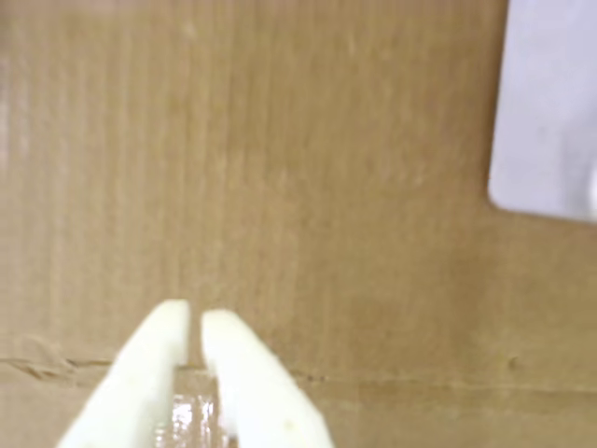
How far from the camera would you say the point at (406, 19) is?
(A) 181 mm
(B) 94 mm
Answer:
A
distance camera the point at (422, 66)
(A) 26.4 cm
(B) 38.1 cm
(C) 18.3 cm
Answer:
C
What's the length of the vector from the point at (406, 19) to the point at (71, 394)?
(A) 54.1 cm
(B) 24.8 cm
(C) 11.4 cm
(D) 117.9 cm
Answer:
C
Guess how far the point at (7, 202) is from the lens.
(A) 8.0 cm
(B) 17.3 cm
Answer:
B
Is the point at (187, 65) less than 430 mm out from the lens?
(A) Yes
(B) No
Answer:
A
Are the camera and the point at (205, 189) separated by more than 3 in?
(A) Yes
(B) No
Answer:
A
